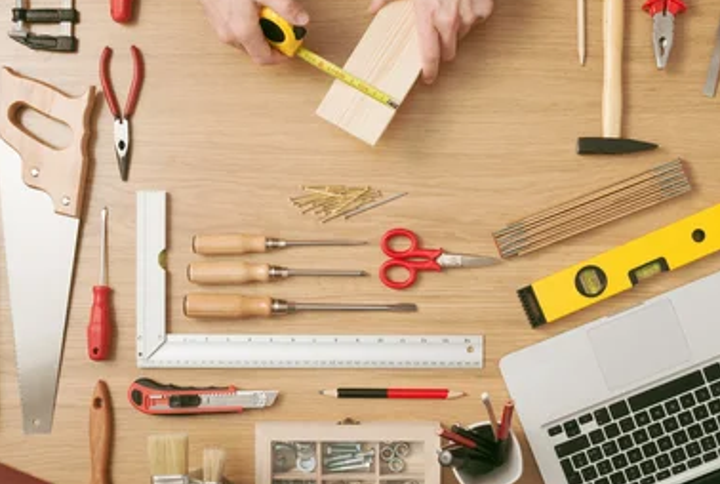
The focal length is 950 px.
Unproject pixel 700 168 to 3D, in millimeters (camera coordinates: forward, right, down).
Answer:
(1408, 515, -111)

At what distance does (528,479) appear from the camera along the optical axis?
139cm

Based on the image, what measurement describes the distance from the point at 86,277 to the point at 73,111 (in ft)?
0.82

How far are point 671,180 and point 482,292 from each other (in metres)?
0.33

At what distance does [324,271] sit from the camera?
4.67 ft

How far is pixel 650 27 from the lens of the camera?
1420 millimetres

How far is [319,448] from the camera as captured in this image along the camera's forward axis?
4.40 feet

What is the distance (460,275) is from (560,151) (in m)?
0.24

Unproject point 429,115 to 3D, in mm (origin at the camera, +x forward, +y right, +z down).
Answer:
(1430, 106, -192)

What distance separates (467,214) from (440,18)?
291 millimetres

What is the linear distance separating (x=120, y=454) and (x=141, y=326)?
193 mm

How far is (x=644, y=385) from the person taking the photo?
52.8 inches

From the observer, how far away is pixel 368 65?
1.38 metres

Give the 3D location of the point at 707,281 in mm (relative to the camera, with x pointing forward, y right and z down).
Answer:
(1362, 510, 57)

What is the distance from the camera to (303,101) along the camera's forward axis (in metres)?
1.44

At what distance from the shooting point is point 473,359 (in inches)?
55.3

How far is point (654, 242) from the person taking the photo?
1389 millimetres

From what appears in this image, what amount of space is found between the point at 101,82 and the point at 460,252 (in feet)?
1.95
